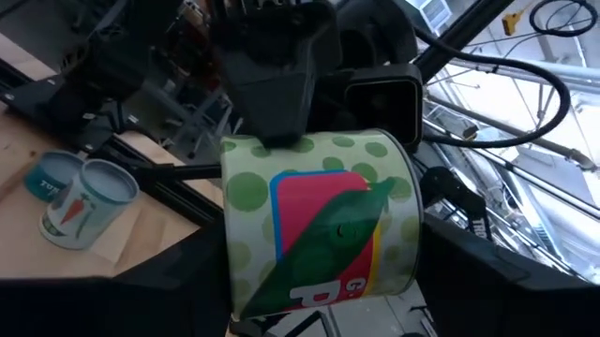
lens-to-labelled can located at (57, 168) distance: 36.0 centimetres
required lateral move for the labelled can located at (57, 168): left
